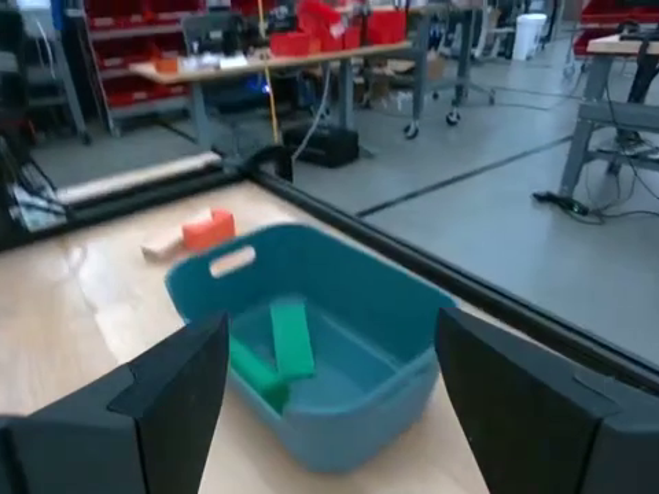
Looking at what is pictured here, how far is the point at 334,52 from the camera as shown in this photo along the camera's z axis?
8.984ft

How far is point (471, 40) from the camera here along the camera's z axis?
3.964m

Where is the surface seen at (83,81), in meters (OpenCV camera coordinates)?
(-2.107, -1.418, 3.591)

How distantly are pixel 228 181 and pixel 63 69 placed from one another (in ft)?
12.039

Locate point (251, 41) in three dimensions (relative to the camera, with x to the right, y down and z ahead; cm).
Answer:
(-46.5, -122.6, 261.0)

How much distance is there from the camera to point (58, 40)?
3.358 meters

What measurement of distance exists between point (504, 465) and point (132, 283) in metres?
0.454

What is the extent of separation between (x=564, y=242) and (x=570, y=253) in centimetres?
10.4

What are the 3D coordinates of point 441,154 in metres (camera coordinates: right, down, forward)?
(0.805, -0.674, 3.315)

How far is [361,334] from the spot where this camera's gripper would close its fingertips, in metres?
0.279

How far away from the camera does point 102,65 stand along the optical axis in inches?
139.35

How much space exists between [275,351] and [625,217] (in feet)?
8.504

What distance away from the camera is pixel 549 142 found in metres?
3.526

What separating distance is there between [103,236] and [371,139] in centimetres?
330.1

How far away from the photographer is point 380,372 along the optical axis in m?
0.351

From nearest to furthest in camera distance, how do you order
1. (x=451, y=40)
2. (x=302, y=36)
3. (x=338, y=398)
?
(x=338, y=398) < (x=302, y=36) < (x=451, y=40)

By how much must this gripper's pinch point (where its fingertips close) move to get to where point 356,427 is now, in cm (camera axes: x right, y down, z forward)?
(1.4, 8.0, 13.5)

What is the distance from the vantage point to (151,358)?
0.237 feet

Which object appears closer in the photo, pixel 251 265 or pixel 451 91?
pixel 251 265

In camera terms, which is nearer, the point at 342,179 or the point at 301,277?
the point at 301,277

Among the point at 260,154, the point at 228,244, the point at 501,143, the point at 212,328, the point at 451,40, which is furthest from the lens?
the point at 451,40

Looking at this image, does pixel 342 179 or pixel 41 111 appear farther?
pixel 41 111

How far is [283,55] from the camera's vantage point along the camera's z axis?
2631 millimetres

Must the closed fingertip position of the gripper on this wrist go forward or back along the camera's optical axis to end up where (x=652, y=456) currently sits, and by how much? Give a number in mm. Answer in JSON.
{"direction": "back", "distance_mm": 56}

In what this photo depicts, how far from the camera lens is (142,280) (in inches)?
18.45

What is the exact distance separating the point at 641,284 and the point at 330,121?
8.280 feet

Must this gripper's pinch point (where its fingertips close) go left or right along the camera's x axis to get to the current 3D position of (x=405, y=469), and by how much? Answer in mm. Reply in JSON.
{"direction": "right", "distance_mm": 48}
